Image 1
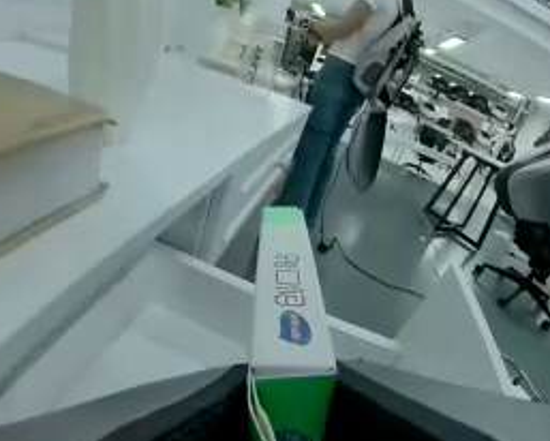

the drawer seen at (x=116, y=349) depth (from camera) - 29.6 cm.
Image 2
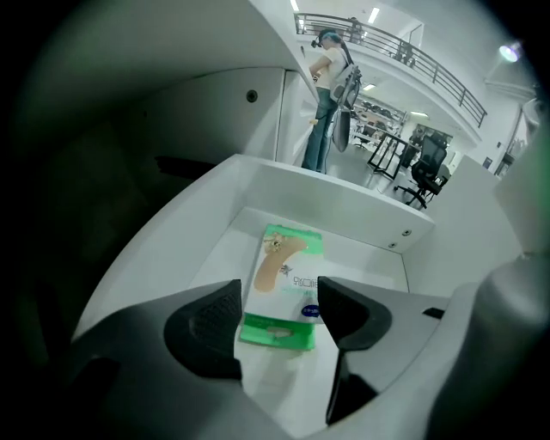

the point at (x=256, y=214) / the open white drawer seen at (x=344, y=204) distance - 12.1 cm.
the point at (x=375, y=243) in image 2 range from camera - 17.0 cm.
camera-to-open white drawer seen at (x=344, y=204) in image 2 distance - 14.7 cm.
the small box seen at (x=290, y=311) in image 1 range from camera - 10.7 cm.
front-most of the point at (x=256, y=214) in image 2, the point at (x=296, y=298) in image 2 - The point at (x=296, y=298) in image 2.
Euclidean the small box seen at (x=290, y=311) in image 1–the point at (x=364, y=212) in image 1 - 247.5 cm.
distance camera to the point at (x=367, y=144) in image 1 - 165.0 cm.
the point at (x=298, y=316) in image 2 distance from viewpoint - 9.6 cm.
